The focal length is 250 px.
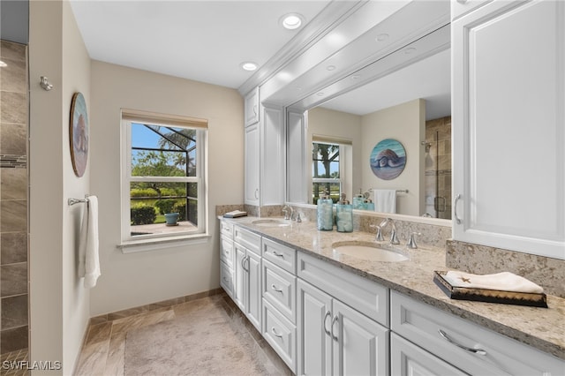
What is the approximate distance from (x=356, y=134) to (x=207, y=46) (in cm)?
140

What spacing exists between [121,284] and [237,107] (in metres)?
2.20

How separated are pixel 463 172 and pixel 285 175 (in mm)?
1880

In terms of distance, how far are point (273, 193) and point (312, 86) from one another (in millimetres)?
1134

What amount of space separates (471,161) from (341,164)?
112 centimetres

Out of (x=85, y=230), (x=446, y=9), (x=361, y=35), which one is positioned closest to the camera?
(x=446, y=9)

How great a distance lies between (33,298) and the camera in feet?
4.47

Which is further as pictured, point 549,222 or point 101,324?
point 101,324

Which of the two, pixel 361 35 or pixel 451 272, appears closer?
pixel 451 272

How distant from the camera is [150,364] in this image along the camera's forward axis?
1768mm

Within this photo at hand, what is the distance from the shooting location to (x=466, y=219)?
961 mm

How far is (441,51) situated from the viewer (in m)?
1.39

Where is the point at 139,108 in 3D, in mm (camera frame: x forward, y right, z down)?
(2451, -1399, -784)

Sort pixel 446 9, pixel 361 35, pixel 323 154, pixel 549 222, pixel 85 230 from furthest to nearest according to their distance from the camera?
pixel 323 154 > pixel 85 230 > pixel 361 35 > pixel 446 9 > pixel 549 222

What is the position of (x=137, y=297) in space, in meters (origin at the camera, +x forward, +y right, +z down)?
(2.45, -1.42, 1.08)

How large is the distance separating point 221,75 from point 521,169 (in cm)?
251

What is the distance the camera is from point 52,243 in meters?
1.40

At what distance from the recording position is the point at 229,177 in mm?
2898

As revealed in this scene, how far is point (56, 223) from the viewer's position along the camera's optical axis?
141 cm

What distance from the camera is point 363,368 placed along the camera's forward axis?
1.05 m

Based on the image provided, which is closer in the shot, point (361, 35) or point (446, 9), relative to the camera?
point (446, 9)

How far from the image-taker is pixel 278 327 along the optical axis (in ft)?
5.51

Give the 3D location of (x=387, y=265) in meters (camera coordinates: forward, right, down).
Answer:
(1.08, 0.46, 0.33)
